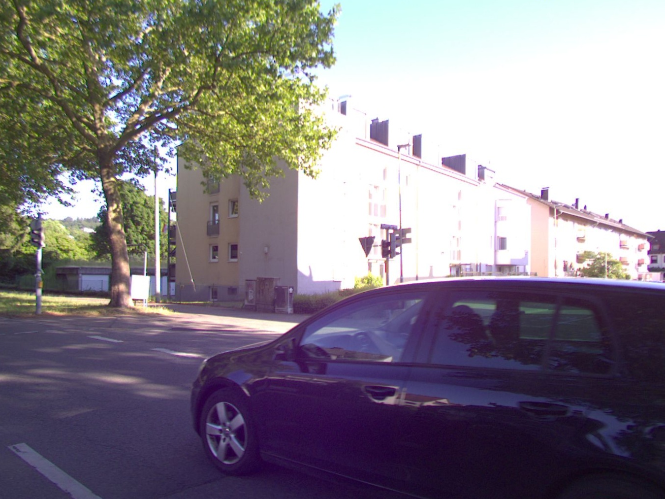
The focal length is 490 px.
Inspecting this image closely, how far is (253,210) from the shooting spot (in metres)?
27.9

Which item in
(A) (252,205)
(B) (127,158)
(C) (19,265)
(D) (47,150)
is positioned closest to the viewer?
(D) (47,150)

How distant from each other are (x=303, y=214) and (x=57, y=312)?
41.8ft

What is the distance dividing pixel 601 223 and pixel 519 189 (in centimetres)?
2238

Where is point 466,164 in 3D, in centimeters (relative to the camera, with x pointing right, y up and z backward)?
(1197, 733, -4388)

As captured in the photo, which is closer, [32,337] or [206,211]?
[32,337]

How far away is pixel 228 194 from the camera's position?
103ft

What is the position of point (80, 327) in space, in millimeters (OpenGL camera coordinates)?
(-6717, -2035, -13150)

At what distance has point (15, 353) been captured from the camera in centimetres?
851

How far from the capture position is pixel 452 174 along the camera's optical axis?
4163 centimetres

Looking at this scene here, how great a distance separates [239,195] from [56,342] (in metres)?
21.3

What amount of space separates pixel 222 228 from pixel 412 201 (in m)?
14.1

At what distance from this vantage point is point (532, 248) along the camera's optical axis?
6307 centimetres

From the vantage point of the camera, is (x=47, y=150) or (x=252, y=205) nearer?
(x=47, y=150)

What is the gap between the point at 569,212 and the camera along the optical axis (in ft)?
220

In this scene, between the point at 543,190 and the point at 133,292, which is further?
the point at 543,190

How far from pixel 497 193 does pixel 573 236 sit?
2571 cm

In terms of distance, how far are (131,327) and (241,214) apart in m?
15.4

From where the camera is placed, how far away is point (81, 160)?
77.3 ft

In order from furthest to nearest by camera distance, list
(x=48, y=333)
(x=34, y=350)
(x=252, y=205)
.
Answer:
(x=252, y=205)
(x=48, y=333)
(x=34, y=350)

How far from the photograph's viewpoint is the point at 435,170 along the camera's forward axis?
3949 cm

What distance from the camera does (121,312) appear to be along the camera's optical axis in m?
16.6

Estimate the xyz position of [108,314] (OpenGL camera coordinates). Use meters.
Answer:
(-7.39, -2.09, -16.26)
